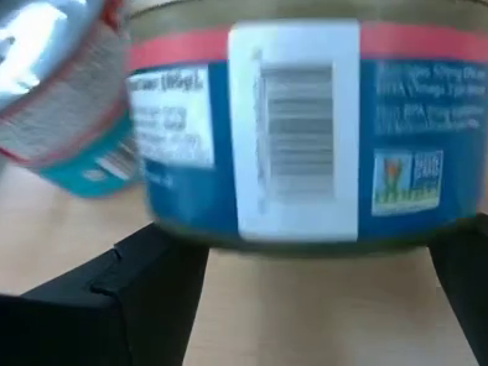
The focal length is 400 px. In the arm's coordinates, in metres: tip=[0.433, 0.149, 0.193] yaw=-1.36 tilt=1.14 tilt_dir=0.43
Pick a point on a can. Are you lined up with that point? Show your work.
Can: at (309, 125)
Going straight down, the gripper lands at: (318, 216)
Gap right in the picture ≈ 0.016 m, after correcting for the viewing angle (in raw pixels, the point is left of the landing spot)
Gap up in the picture ≈ -0.015 m, after correcting for the viewing angle (in raw pixels, the point is above the landing spot)
Picture right, in the arm's axes = (cos(yaw), sin(yaw)) = (cos(-1.36), sin(-1.36)) = (0.209, -0.978)
Picture up, in the arm's axes = (-sin(yaw), cos(yaw)) = (0.978, 0.209)
Move = gap right × picture right + gap up × picture up = 0.016 × (0.209, -0.978) + (-0.015) × (0.978, 0.209) = (-0.011, -0.019) m
New position = tip + move = (0.433, 0.149) + (-0.011, -0.019) = (0.422, 0.130) m
Length of the move = √((-0.011)² + (-0.019)²) = 0.022 m
Lined up (within 0.02 m)? 0.022 ≥ 0.02, so no
